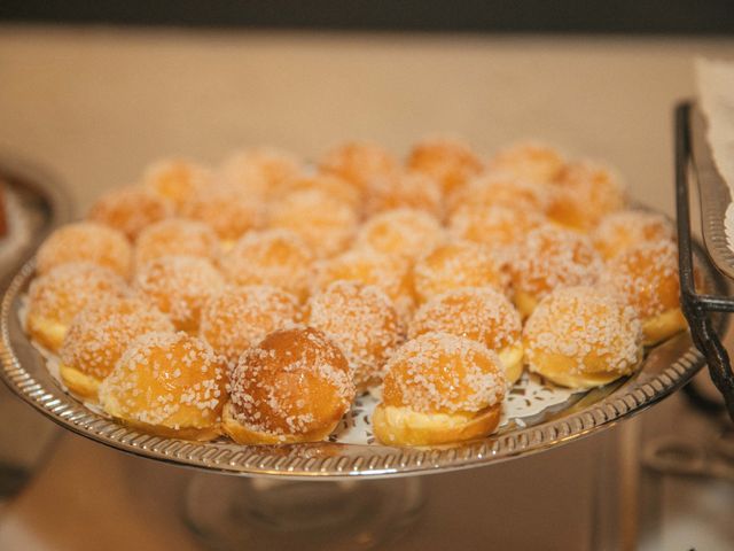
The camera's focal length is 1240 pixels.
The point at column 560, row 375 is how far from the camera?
About 21.2 inches.
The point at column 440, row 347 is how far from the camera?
About 20.4 inches.
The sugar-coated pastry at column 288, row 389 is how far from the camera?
About 20.0 inches.
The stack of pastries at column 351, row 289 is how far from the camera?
About 22.2 inches.
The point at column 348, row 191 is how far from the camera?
About 27.5 inches.
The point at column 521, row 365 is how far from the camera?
About 21.9 inches.
